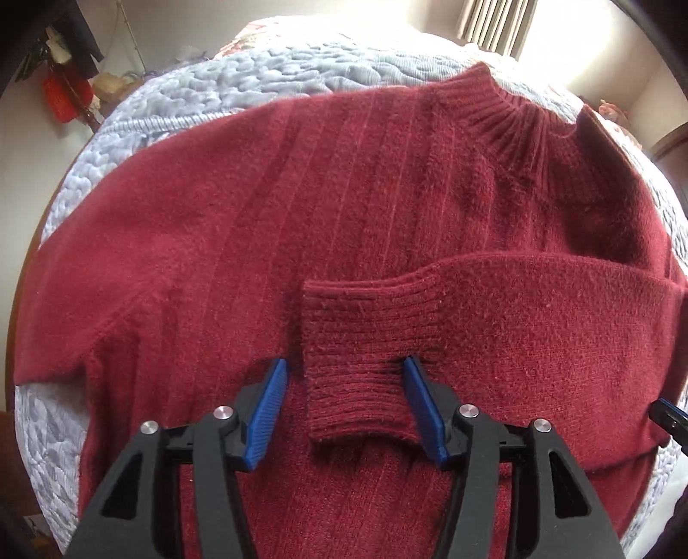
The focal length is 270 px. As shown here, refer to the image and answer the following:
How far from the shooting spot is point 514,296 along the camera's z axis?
0.10 m

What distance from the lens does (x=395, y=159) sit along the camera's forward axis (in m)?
0.12

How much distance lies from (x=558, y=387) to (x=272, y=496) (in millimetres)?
144

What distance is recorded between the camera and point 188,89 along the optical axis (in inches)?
6.16

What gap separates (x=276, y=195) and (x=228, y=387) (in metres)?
0.09

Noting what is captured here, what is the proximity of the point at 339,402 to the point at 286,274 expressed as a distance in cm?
5.7

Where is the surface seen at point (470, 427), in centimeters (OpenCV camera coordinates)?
(3.9, 4.1, 6.5)

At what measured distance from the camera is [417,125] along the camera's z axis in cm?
12.2

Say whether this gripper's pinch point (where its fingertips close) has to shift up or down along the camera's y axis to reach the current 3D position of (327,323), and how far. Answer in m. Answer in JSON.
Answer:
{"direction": "up", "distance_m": 0.022}

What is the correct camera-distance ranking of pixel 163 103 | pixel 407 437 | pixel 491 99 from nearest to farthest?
1. pixel 407 437
2. pixel 491 99
3. pixel 163 103

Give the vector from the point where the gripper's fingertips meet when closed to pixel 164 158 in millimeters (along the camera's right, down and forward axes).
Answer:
(-121, -125, 1)

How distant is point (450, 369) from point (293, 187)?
0.360 feet

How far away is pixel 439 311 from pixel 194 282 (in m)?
0.11

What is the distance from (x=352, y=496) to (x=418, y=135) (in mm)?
180

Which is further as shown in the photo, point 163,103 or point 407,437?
point 163,103

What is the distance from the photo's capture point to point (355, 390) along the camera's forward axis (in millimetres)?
100

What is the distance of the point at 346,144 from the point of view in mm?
122

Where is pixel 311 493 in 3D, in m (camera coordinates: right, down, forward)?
(-0.014, 0.088, 0.090)

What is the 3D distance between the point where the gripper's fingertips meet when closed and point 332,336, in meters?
0.03

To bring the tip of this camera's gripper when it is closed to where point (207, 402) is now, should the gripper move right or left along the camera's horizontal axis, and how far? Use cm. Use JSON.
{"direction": "left", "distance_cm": 5.7}

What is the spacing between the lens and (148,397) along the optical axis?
3.53 inches

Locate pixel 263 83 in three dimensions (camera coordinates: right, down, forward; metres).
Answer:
(-0.064, -0.168, 0.158)

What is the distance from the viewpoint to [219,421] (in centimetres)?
6.8

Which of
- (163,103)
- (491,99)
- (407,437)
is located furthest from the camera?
(163,103)

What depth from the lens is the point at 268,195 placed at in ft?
0.39

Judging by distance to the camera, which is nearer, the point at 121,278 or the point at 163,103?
the point at 121,278
